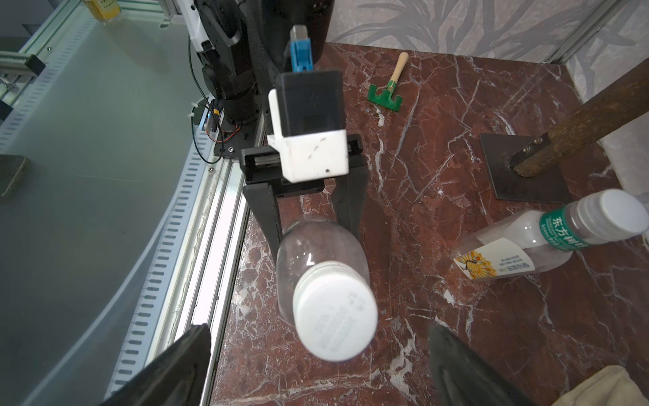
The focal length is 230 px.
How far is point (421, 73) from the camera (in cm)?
54.5
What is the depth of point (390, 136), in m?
0.47
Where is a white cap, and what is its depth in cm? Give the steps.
Pixel: (334, 303)
Edge pixels: (294, 319), (375, 301)
Size in the image = √((375 - 294)² + (319 - 301)²) = 83 px
Real size ≈ 3.8 cm
Depth = focal length · real size / size in the image = 230 · 3.8 / 83 = 10.5 cm
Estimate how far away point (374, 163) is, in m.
0.45
